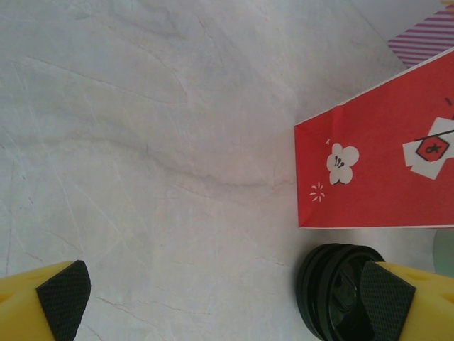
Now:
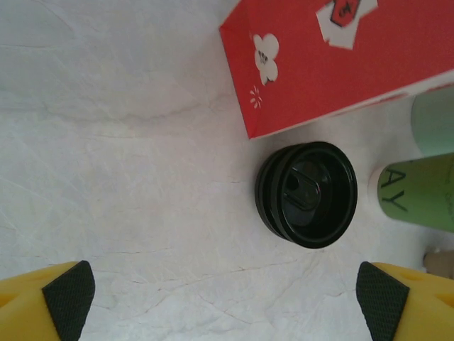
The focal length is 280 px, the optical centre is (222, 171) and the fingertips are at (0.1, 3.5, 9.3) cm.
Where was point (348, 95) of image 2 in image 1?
[424, 216]
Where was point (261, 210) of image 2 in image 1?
[302, 299]
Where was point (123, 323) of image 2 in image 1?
out of view
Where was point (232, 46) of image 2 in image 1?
[304, 144]
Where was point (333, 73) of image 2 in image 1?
[410, 194]
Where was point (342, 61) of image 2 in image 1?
[422, 187]
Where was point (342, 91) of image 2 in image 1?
[419, 211]
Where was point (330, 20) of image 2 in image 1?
[415, 152]
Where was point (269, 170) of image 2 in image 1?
[318, 261]
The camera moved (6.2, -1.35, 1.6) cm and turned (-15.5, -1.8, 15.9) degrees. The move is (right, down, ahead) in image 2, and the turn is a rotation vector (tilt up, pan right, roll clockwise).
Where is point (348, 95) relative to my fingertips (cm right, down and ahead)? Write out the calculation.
In image 1: (424, 216)
Lens distortion: small
Without the rotation = (424, 216) rotated by (15.5, 1.8, -15.9) degrees = (436, 80)
Disparity in x = 436 - 348 = 88 px
Pixels from centre = 436 - 222 = 214 px
Depth = (focal length * move right - pixels from centre * move ahead) / disparity = (280 * 6.2 - 214 * 1.6) / 88 = (1736 - 342.4) / 88 = 1393.6 / 88 = 15.8 cm
Right of the camera = (x - centre x) * depth / focal length = (348 - 222) * 15.8 / 280 = 7.1 cm
Down from the camera = (y - centre y) * depth / focal length = (95 - 171) * 15.8 / 280 = -4.3 cm
Offset = (right, down, depth) - fingertips = (7.1, -4.3, 15.8) - (0.1, 3.5, 9.3) = (7.0, -7.8, 6.5) cm
Is that point where the fingertips would close? no
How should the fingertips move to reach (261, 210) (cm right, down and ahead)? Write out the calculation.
In image 1: (302, 299)
Lens distortion: small
Without the rotation = (302, 299) rotated by (15.5, 1.8, -15.9) degrees = (326, 192)
Disparity in x = 326 - 261 = 65 px
Pixels from centre = 326 - 222 = 104 px
Depth = (focal length * move right - pixels from centre * move ahead) / disparity = (280 * 6.2 - 104 * 1.6) / 65 = (1736 - 166.4) / 65 = 1569.6 / 65 = 24.1 cm
Right of the camera = (x - centre x) * depth / focal length = (261 - 222) * 24.1 / 280 = 3.4 cm
Down from the camera = (y - centre y) * depth / focal length = (210 - 171) * 24.1 / 280 = 3.4 cm
Offset = (right, down, depth) - fingertips = (3.4, 3.4, 24.1) - (0.1, 3.5, 9.3) = (3.3, -0.1, 14.8) cm
Is that point where the fingertips would close? no
